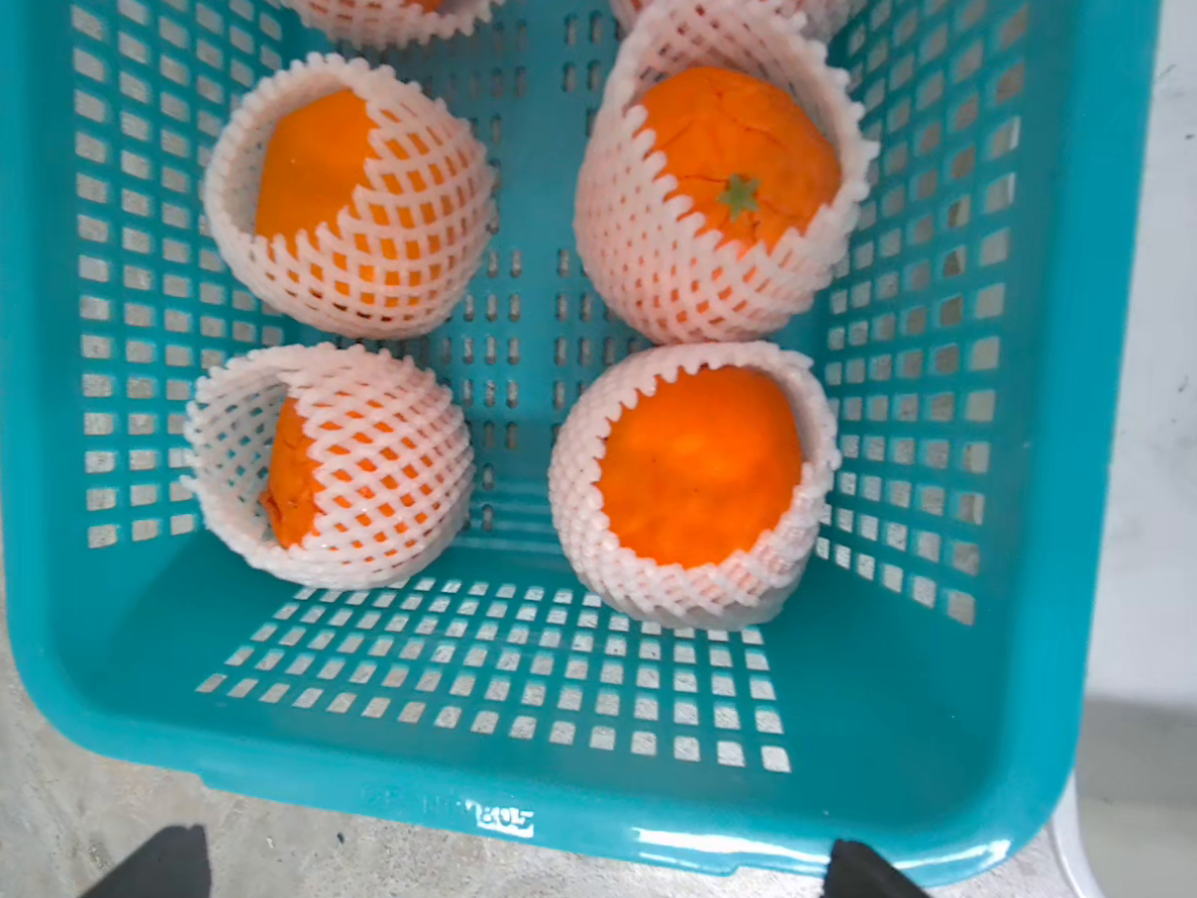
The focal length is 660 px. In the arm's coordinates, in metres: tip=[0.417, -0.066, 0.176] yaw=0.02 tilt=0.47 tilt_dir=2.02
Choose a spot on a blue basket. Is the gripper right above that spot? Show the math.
Blue basket: pixel (627, 825)
Going straight down, the gripper lands at: (601, 624)
Error right in the image ≈ 0.011 m
Error up in the image ≈ -0.026 m
Image right, in the arm's axes = (cos(yaw), sin(yaw)) = (cos(0.02), sin(0.02)) = (1.000, 0.020)
Image up, in the arm's axes = (-sin(yaw), cos(yaw)) = (-0.020, 1.000)
Move = error right × image right + error up × image up = 0.011 × (1.000, 0.020) + (-0.026) × (-0.020, 1.000) = (0.012, -0.026) m
Target = tip + move = (0.417, -0.066) + (0.012, -0.026) = (0.429, -0.092) m
Length of the move = √(0.012² + (-0.026)²) = 0.029 m
Lined up (within 0.02 m)? 0.029 ≥ 0.02, so no
